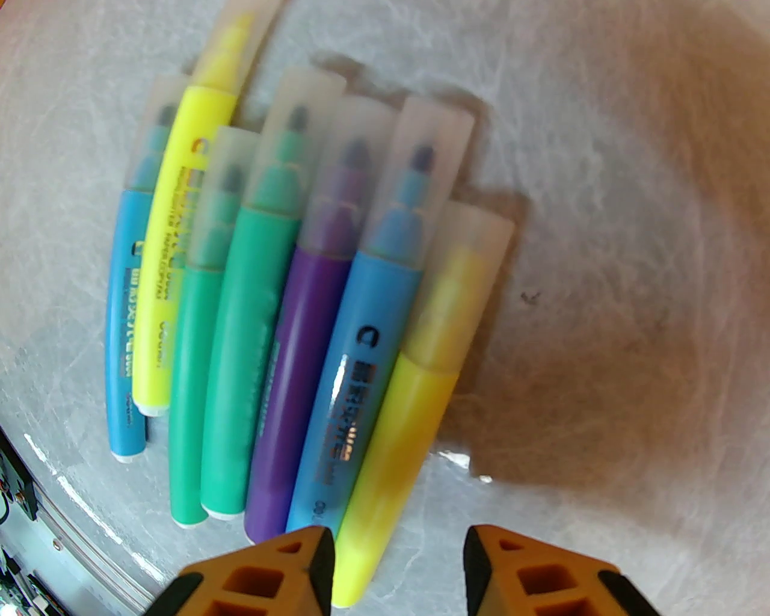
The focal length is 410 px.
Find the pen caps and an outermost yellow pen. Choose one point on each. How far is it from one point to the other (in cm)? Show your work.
Pen caps: pixel (430, 163), depth ≈ 8.1 cm
Outermost yellow pen: pixel (415, 390), depth ≈ 8.9 cm
Gap in the image plane ≈ 4.9 cm
Depth gap = 8.9 − 8.1 = 0.8 cm
Distance = √(gap in the image plane² + depth gap²) = √(4.9² + 0.8²) = 5.0 cm
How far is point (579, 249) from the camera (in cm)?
8.6
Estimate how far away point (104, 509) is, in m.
0.155
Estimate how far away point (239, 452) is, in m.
0.103
